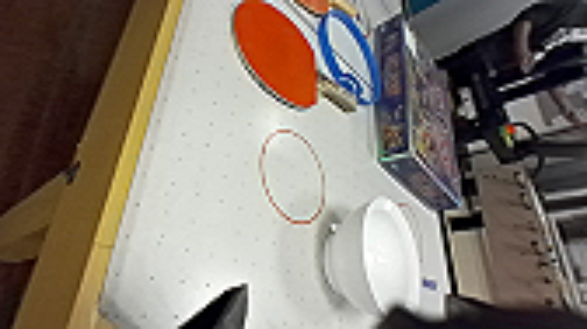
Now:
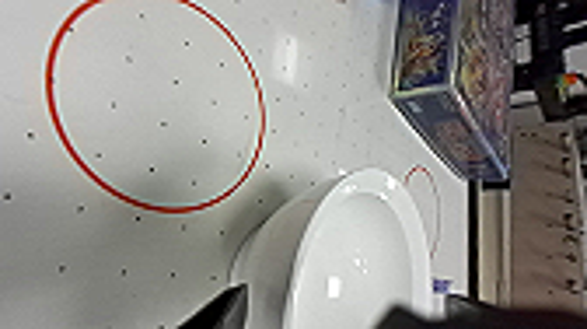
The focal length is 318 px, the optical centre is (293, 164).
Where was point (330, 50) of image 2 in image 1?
[344, 141]
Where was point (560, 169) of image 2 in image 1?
[521, 203]
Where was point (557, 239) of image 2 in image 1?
[531, 265]
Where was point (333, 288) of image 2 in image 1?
[368, 264]
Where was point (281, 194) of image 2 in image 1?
[335, 217]
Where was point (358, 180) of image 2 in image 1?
[376, 201]
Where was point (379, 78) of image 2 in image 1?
[370, 151]
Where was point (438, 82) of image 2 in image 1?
[404, 151]
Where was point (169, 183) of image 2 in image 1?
[295, 211]
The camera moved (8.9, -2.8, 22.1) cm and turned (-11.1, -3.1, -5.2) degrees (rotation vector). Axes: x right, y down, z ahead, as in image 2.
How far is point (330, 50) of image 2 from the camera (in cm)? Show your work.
In image 1: (344, 141)
Lens distortion: small
With the camera's turn undone = (344, 141) rotated by (11.1, 3.1, 5.2) degrees = (369, 83)
Disparity in x = 369 − 330 = 39 px
Pixels from centre = 369 − 293 = 76 px
Depth = (focal length × move right − pixels from centre × move ahead) ÷ disparity = (318 × 8.9 − 76 × 22.1) ÷ 39 = (2830.2 − 1679.6) ÷ 39 = 1150.6 ÷ 39 = 29.5 cm
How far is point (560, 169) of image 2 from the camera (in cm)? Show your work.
In image 1: (521, 203)
Lens distortion: small
With the camera's turn undone = (521, 203) rotated by (11.1, 3.1, 5.2) degrees = (543, 163)
Disparity in x = 543 − 560 = -17 px
Pixels from centre = 543 − 293 = 250 px
Depth = (focal length × move right − pixels from centre × move ahead) ÷ disparity = (318 × 8.9 − 250 × 22.1) ÷ (-17) = (2830.2 − 5525) ÷ (-17) = -2694.8 ÷ (-17) = 158.5 cm
